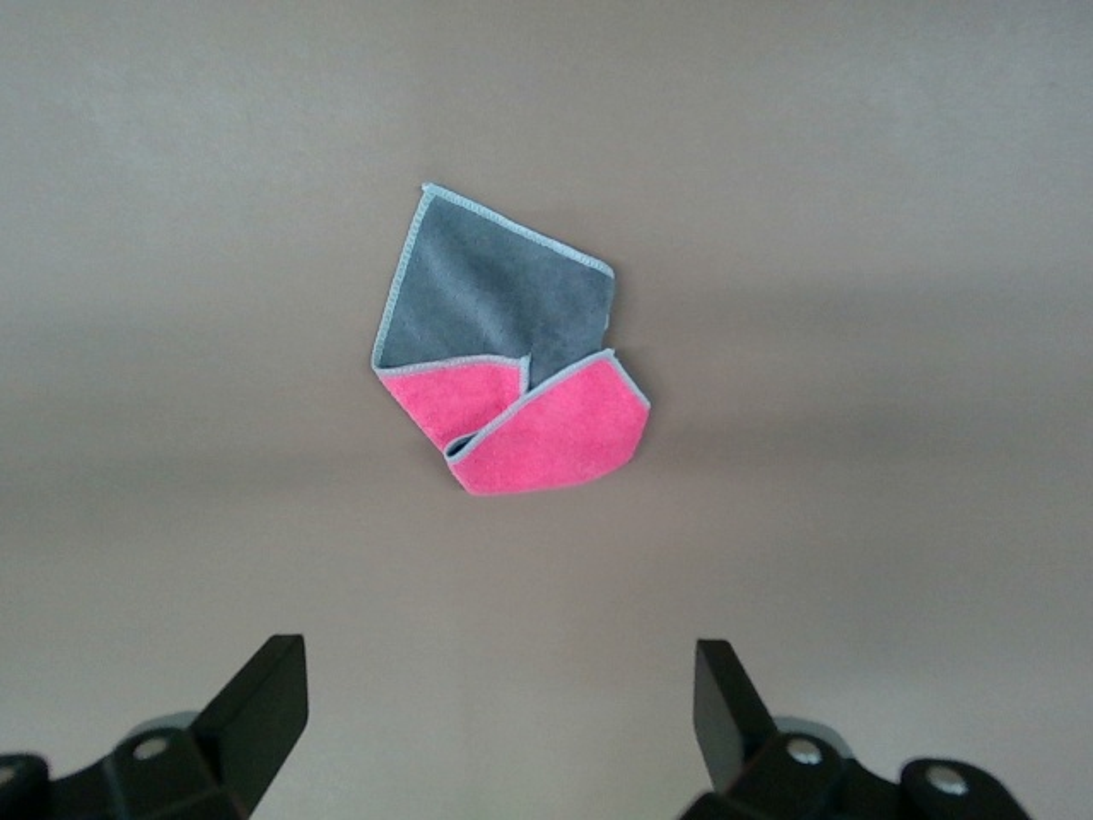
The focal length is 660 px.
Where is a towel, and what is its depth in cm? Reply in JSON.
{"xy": [487, 351], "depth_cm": 44.7}
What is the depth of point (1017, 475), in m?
0.476
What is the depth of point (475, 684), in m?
0.531
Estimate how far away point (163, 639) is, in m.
0.518
